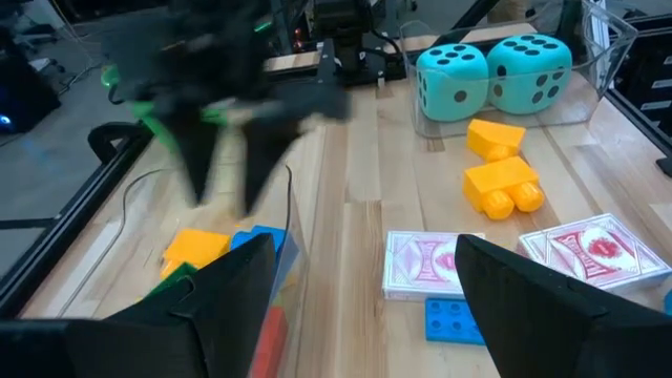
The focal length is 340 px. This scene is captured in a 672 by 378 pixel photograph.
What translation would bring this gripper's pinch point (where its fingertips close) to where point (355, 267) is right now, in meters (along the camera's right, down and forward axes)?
(0.007, 0.056, 0.231)

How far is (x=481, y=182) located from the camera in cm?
35.3

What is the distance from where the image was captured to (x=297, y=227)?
1.263 ft

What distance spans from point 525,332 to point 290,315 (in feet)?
0.881

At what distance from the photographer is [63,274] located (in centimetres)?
40.1

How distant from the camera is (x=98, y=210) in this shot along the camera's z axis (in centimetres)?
48.0

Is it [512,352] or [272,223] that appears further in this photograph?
[272,223]

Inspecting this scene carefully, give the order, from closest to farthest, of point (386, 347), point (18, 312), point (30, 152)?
point (386, 347) → point (18, 312) → point (30, 152)

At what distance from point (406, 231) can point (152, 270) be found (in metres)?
0.286

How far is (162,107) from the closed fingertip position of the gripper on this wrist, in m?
0.205

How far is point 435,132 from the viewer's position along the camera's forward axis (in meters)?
0.469

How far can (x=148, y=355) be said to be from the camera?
0.152ft

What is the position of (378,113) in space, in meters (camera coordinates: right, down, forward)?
(0.064, -0.124, 0.541)

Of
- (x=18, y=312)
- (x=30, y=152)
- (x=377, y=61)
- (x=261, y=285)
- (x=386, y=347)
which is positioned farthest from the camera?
(x=30, y=152)

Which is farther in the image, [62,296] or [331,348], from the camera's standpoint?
[62,296]

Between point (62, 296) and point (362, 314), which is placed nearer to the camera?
point (362, 314)

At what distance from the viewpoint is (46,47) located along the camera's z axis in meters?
4.044

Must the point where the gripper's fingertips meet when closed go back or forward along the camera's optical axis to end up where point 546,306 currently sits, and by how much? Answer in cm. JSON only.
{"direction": "back", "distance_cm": 4.3}

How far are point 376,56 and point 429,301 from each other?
48.6cm

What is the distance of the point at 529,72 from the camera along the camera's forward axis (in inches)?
16.44

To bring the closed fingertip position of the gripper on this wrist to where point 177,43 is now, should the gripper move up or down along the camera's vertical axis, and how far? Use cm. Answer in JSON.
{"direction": "up", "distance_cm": 9.9}

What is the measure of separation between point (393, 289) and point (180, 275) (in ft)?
0.614

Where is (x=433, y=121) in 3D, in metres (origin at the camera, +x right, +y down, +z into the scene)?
(0.129, -0.096, 0.462)

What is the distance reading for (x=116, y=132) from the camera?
57.9cm

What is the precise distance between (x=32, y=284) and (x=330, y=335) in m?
0.359

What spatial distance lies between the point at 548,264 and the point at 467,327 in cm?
9.1

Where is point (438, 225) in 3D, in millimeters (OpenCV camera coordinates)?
(106, 35, 361)
